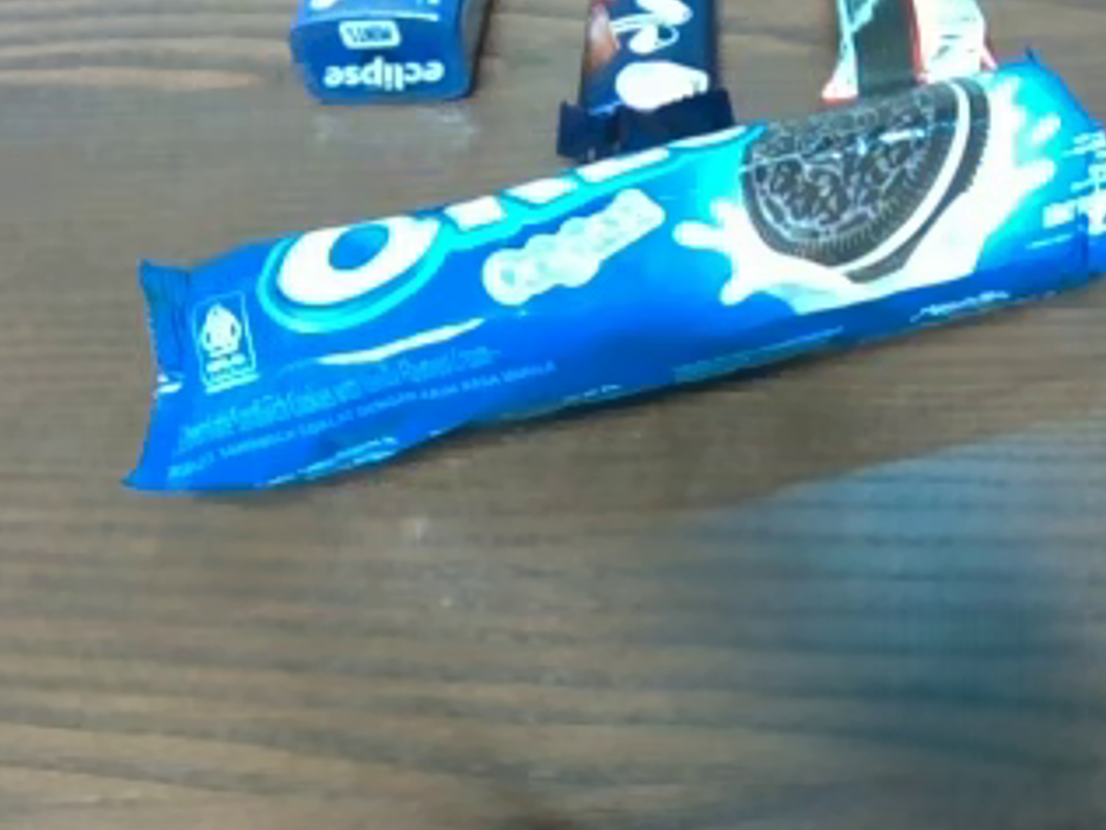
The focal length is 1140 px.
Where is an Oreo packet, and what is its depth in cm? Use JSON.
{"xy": [729, 250], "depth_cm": 19.3}
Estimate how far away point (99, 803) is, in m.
0.193
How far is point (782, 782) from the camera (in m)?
0.187
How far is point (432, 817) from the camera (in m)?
0.188
